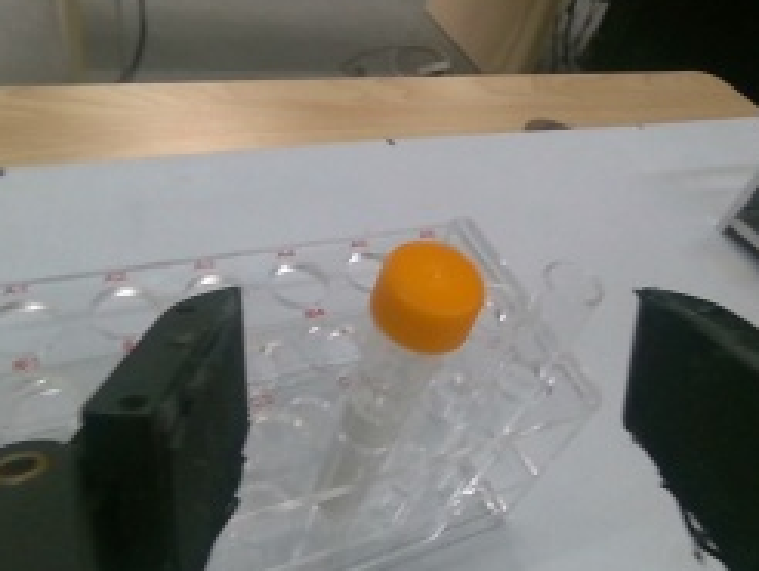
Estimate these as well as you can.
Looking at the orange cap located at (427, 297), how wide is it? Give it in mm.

20

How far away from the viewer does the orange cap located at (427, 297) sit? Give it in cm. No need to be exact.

12

